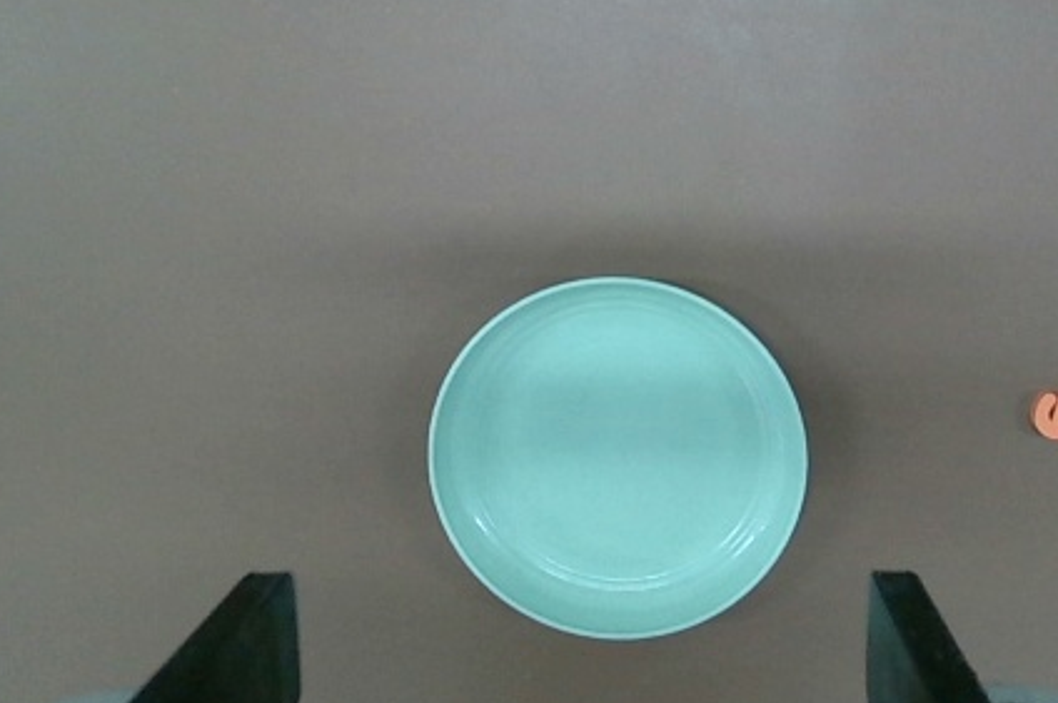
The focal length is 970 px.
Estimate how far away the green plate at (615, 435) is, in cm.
50.6
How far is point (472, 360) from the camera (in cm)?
50.3
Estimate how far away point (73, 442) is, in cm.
53.9
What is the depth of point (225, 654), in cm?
12.5
